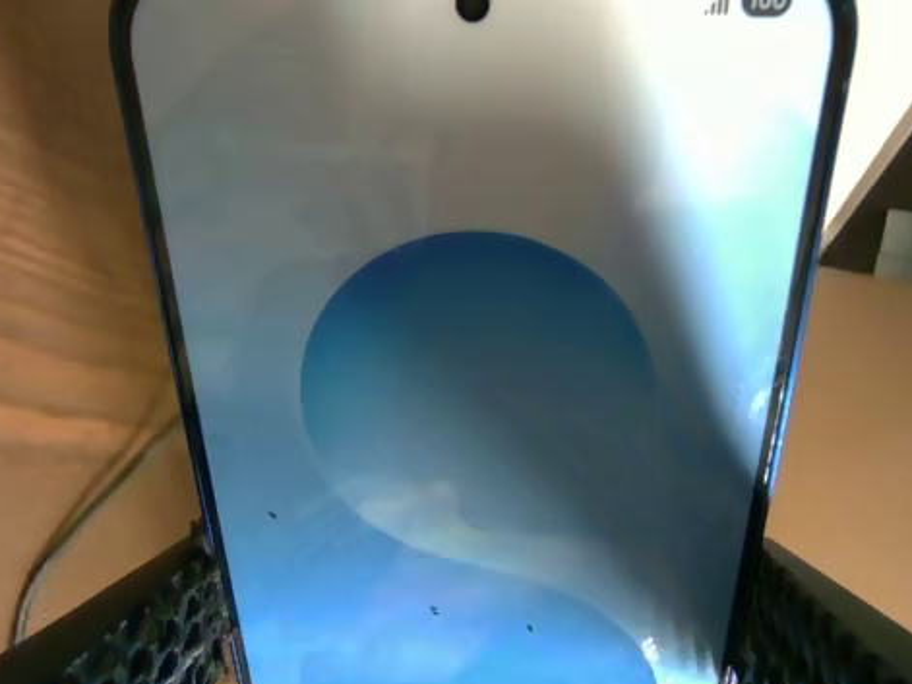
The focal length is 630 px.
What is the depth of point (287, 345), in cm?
7.4
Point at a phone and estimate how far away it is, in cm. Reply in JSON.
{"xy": [483, 194], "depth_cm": 6.7}
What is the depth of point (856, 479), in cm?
69.7
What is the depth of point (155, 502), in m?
0.352
